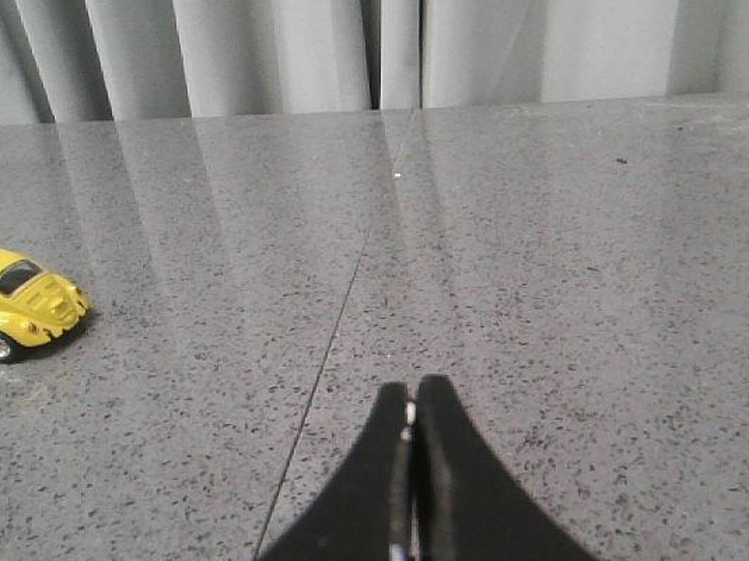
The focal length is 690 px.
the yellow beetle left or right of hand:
Left.
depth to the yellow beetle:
307 mm.
